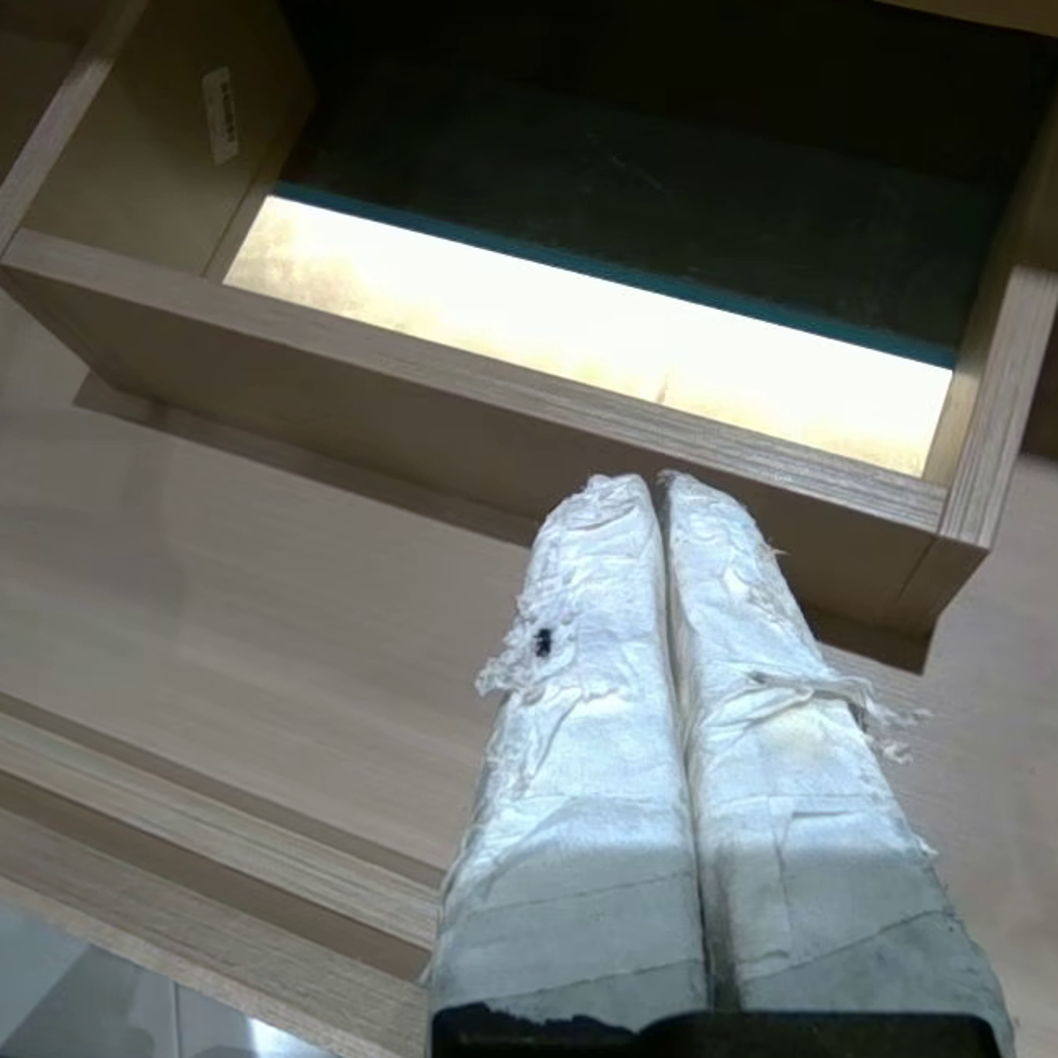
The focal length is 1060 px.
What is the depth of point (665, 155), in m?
0.587
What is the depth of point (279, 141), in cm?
58.8
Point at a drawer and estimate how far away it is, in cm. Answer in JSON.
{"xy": [506, 263], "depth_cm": 57.1}
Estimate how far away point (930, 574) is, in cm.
38.2
